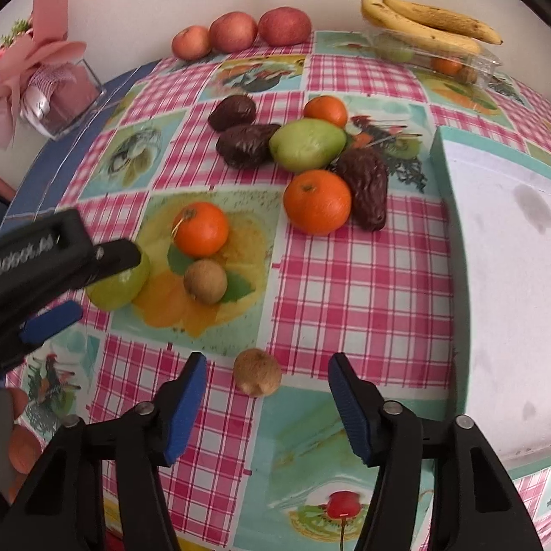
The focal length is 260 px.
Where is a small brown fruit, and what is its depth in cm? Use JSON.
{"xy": [257, 372], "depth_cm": 11.6}
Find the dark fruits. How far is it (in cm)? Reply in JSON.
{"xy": [366, 187], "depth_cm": 12.8}
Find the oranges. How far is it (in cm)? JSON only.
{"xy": [318, 201], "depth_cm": 12.4}
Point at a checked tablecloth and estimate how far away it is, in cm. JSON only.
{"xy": [356, 293], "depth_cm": 13.6}
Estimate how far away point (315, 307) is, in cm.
13.8
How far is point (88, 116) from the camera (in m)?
0.302
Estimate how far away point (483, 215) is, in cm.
12.7
